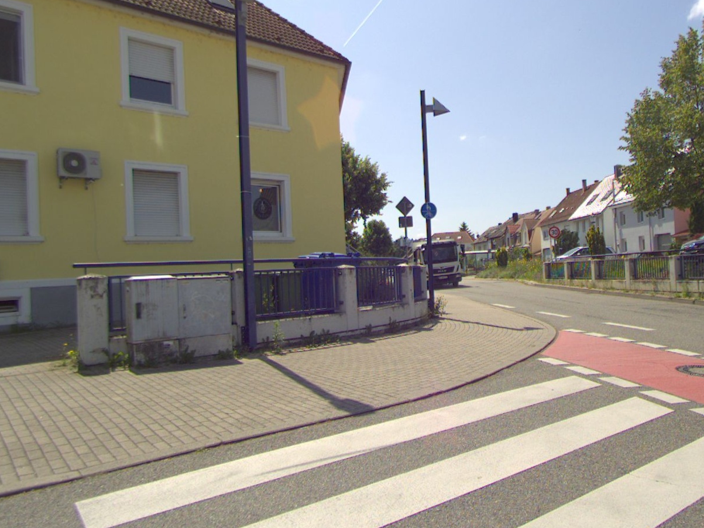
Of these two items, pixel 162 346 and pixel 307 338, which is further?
pixel 307 338

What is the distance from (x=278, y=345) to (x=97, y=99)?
25.8 ft

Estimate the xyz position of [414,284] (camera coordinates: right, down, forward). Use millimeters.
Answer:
(1530, 481, 13806)

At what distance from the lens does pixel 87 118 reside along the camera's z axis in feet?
44.0

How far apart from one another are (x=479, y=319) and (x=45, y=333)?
8411mm

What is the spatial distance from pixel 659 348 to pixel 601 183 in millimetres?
70595

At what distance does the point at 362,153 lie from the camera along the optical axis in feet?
158

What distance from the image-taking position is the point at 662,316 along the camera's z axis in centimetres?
1243

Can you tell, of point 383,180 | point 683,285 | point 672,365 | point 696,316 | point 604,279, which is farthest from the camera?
point 383,180

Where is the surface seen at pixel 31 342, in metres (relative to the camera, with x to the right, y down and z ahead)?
(-5.25, 1.23, 10.10)

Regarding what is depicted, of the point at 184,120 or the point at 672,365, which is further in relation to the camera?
the point at 184,120

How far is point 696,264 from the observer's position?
62.9 ft

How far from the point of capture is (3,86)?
12460mm

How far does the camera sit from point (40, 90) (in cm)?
1286

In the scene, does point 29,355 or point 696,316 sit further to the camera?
point 696,316

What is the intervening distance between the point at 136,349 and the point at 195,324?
854 millimetres

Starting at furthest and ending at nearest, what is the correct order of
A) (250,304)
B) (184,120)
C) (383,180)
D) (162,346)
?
(383,180)
(184,120)
(250,304)
(162,346)

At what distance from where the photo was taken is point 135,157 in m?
14.0

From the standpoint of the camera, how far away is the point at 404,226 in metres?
17.1

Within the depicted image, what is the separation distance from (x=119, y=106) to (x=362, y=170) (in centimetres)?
3483

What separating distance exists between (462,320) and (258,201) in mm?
6965

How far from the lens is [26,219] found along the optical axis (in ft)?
41.5

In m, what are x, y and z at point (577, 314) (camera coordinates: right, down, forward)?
(5.34, 1.16, 13.22)
